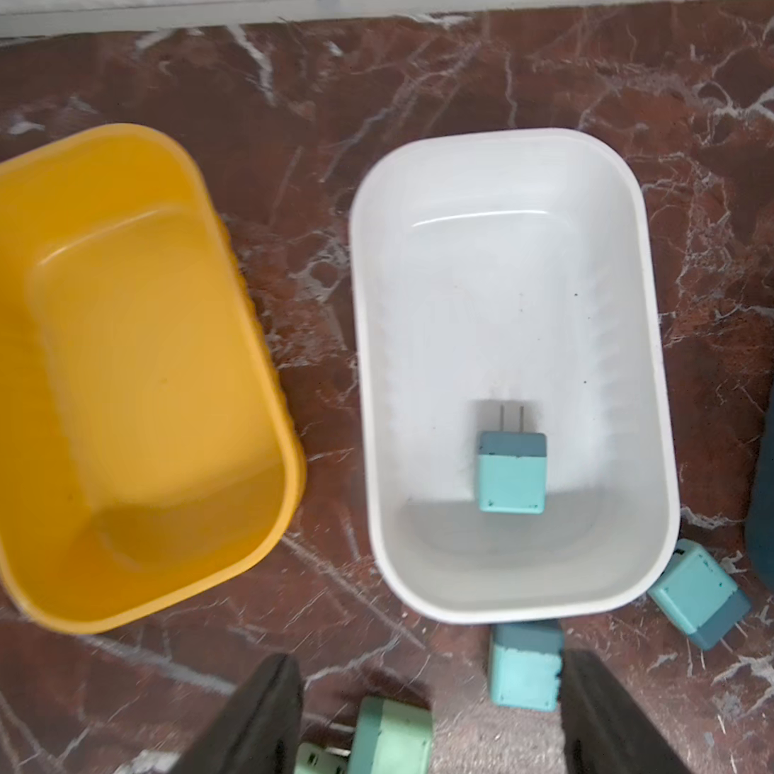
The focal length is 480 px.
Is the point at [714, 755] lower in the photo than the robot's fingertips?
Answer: yes
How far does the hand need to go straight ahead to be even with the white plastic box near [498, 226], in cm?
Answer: about 27.8 cm
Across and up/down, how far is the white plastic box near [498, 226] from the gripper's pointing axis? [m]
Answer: 0.048 m right, 0.043 m up
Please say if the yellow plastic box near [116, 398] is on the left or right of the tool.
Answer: left
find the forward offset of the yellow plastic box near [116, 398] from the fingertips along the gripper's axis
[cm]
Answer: about 22.2 cm
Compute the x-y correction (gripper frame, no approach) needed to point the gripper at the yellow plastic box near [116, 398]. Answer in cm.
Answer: 20.6 cm left, 5.0 cm down
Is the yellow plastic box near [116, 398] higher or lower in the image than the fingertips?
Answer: higher
